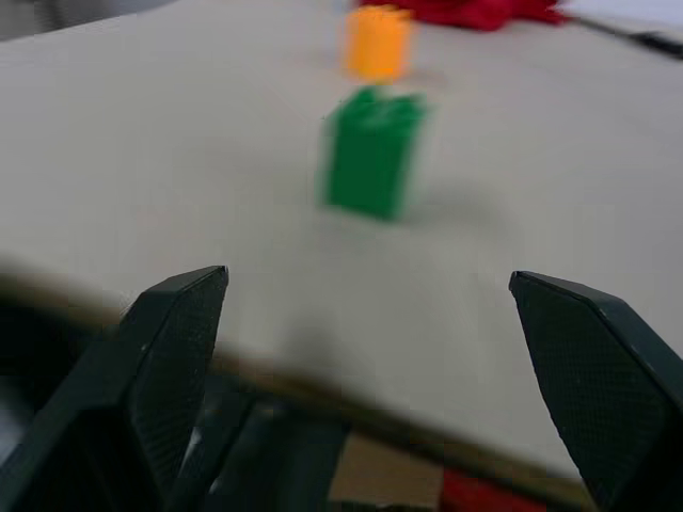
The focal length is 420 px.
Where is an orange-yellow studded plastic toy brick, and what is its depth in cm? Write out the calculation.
Position in the image: (378, 27)
Edges: (348, 41), (407, 45)
Span in pixels = √((407 − 348)² + (45 − 41)²) = 59 px
Actual span ≈ 4.3 cm
Distance from the camera = focal length × actual span ÷ span in pixels = 420 × 4.3 ÷ 59 = 30.6 cm
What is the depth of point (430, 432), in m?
0.109
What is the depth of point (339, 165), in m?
0.166
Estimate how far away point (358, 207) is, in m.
0.172
